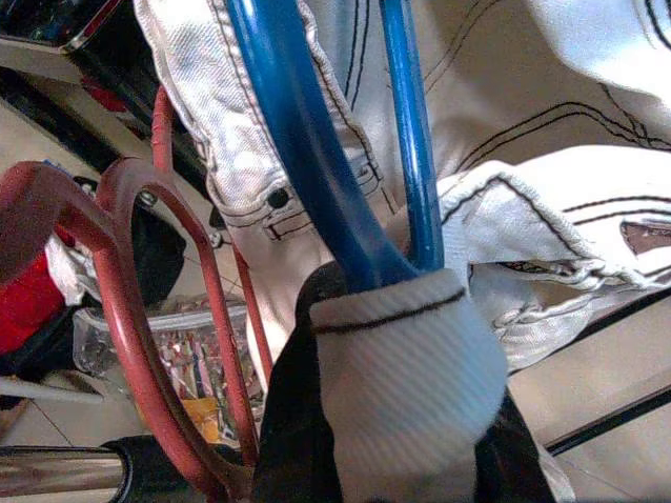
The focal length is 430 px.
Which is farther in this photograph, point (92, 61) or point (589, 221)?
point (92, 61)

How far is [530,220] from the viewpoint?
77 millimetres

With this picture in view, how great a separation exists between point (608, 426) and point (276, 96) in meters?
0.90

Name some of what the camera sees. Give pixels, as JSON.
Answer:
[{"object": "blue hanger", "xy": [313, 157]}]

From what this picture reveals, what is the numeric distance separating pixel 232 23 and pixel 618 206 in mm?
77

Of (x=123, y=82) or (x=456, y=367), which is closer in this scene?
(x=456, y=367)

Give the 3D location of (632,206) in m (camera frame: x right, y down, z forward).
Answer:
(0.059, -0.009, 0.085)

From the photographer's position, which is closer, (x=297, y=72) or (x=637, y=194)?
(x=297, y=72)

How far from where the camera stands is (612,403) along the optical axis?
2.468 feet

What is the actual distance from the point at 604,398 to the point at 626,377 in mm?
55

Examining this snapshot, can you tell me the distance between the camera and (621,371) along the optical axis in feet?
2.51

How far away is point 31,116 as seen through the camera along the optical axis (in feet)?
3.47

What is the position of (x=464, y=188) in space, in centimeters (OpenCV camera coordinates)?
(2.1, -1.0, 7.2)

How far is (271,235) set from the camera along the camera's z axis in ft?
0.49

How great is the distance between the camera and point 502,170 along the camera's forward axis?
0.07 meters

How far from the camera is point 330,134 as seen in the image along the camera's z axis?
2.37 inches

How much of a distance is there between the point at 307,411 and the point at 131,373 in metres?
0.04

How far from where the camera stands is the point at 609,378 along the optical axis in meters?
0.77
